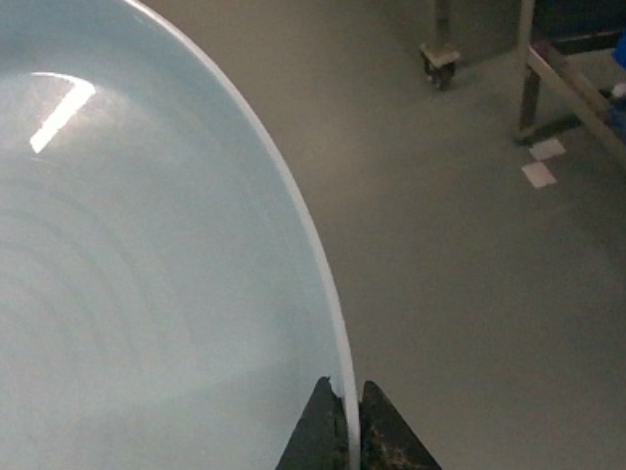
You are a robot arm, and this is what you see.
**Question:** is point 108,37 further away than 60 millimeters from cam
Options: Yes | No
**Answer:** Yes

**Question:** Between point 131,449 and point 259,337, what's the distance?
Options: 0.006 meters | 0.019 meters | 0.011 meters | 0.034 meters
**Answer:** 0.034 meters

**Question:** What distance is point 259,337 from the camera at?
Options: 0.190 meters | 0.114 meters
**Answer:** 0.114 meters

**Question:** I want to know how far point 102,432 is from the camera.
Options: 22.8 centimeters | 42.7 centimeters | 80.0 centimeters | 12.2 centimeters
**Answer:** 12.2 centimeters

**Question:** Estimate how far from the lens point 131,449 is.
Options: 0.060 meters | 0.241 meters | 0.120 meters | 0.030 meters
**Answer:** 0.120 meters

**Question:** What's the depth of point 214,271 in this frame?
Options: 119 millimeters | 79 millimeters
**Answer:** 119 millimeters

